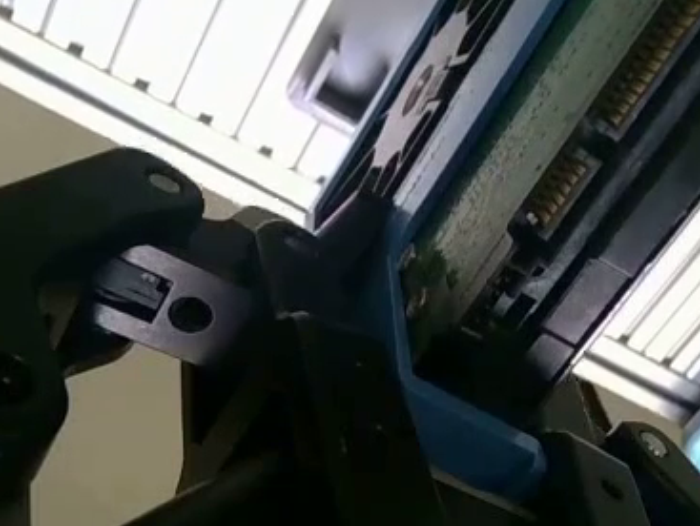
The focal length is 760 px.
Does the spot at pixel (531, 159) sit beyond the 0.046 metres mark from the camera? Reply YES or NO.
YES.
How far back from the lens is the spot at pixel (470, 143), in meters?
0.130 metres.
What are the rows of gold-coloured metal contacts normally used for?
They are normally used to make electrical connections between parts.
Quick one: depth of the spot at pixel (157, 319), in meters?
0.109 metres.
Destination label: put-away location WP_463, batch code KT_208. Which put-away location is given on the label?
The put-away location is WP_463.
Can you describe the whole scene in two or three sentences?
Dark, jointed gripper parts fill the lower left and bottom of the photo, close to a piece of hardware with a blue frame. The hardware has a green board and rows of gold-coloured contacts. Behind it are a beige surface and bright white slatted panels.
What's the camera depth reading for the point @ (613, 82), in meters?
0.106 metres.
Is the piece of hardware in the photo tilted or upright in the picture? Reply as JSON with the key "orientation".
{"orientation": "tilted"}
